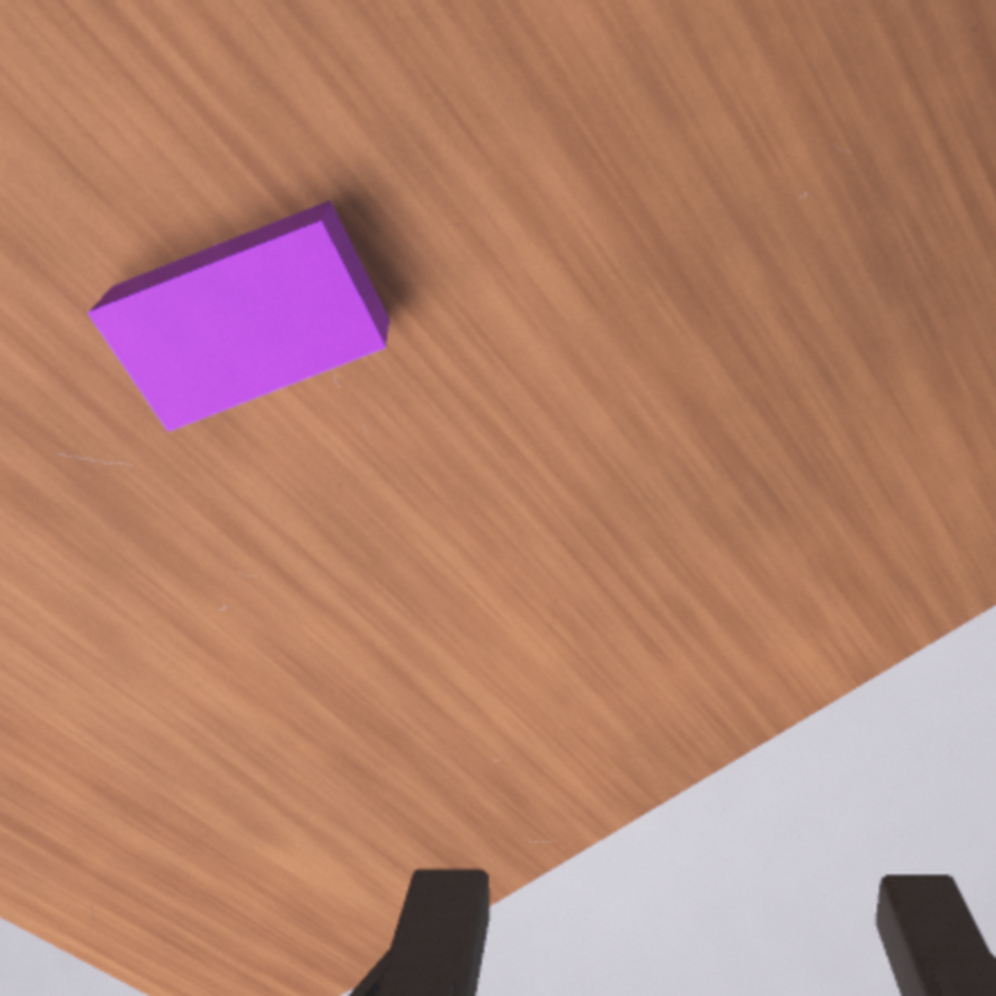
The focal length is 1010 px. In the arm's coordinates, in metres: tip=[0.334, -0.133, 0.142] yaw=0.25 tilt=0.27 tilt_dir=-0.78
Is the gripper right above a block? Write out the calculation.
Block: at (244, 316)
Where the gripper would land: (583, 472)
Error right in the image ≈ -0.061 m
Error up in the image ≈ 0.041 m
Image right, in the arm's axes = (cos(yaw), sin(yaw)) = (cos(0.25), sin(0.25)) = (0.969, 0.247)
Image up, in the arm's axes = (-sin(yaw), cos(yaw)) = (-0.247, 0.969)
Move = error right × image right + error up × image up = -0.061 × (0.969, 0.247) + 0.041 × (-0.247, 0.969) = (-0.069, 0.025) m
Goal = tip + move = (0.334, -0.133) + (-0.069, 0.025) = (0.265, -0.108) m
Length of the move = √((-0.069)² + 0.025²) = 0.073 m
Lined up (within 0.02 m)? 0.073 ≥ 0.02, so no
